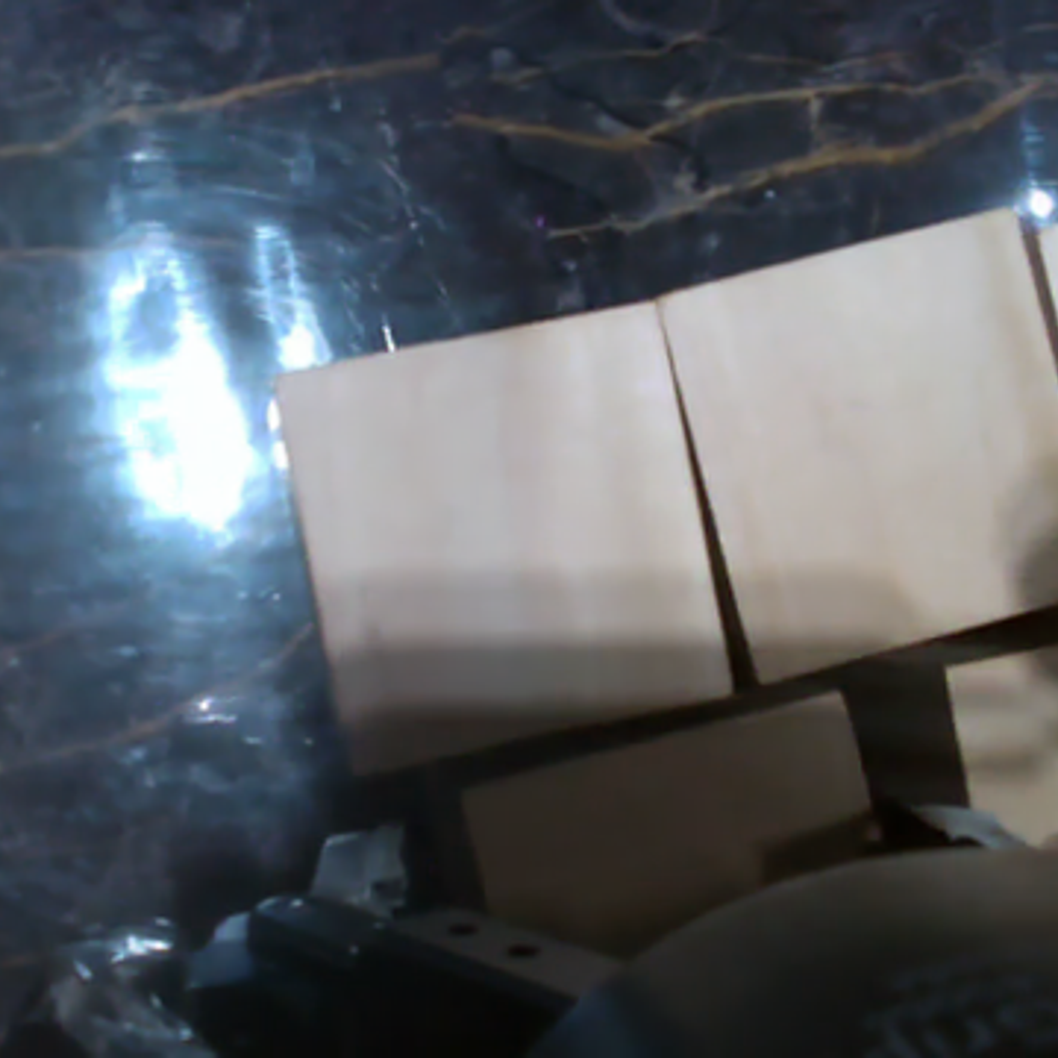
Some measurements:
the block at [486, 451] physical width: 5.8cm.
